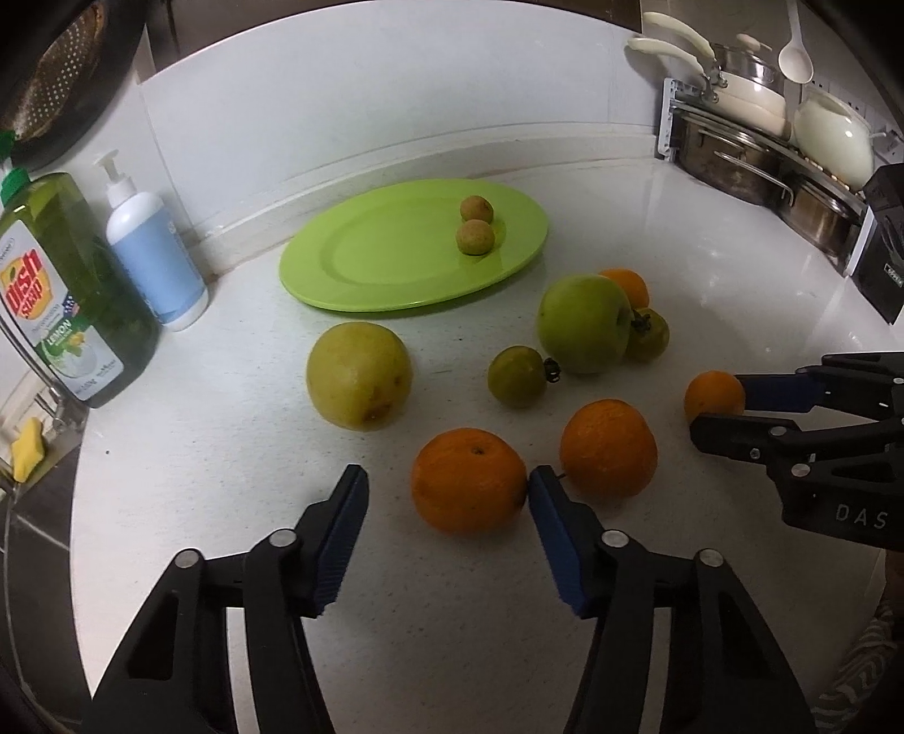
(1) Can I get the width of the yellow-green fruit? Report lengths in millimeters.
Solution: approximately 46 mm
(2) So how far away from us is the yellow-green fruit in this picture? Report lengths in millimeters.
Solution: approximately 134 mm
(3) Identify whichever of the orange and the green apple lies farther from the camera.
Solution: the green apple
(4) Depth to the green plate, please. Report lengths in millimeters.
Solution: approximately 231 mm
